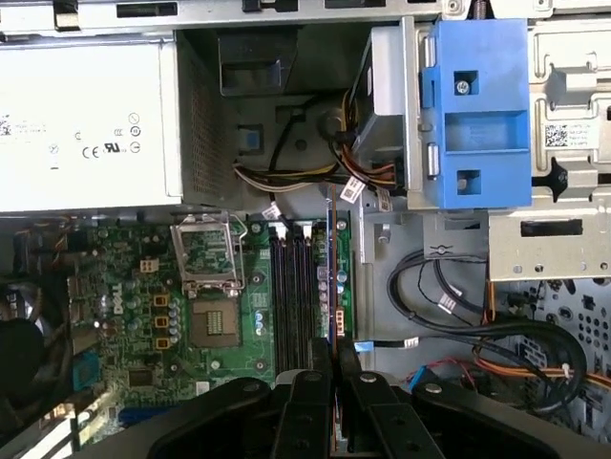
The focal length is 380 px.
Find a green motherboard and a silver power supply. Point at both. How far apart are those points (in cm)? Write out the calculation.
Green motherboard: pixel (125, 316), depth ≈ 32.6 cm
Silver power supply: pixel (87, 114), depth ≈ 17.8 cm
Offset in the image plane ≈ 13.9 cm
Depth offset = 32.6 - 17.8 = 14.8 cm
Distance = sqrt(offset in the image plane^2 + depth offset^2) = sqrt(13.9^2 + 14.8^2) = 20.3 cm
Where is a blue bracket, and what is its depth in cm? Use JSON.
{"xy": [477, 114], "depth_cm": 16.6}
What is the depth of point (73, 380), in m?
0.30
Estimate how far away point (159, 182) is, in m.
0.18
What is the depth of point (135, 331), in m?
0.33
